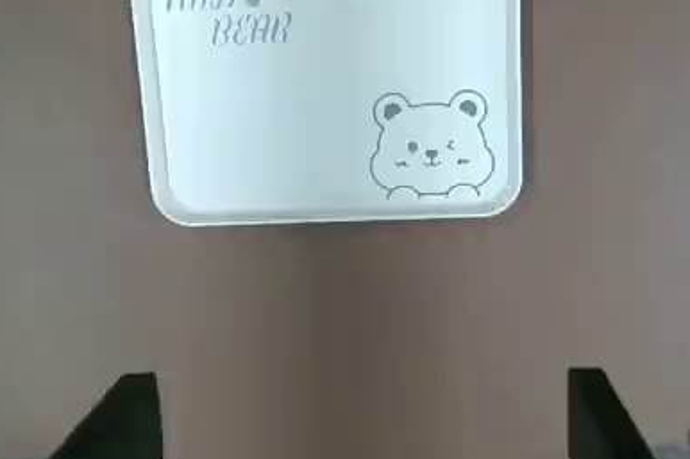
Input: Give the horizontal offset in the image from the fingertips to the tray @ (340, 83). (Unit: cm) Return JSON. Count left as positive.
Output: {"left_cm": 4.8}
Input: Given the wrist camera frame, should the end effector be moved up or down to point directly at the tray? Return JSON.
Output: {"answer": "up"}
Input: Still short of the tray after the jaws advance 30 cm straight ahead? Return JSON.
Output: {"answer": true}
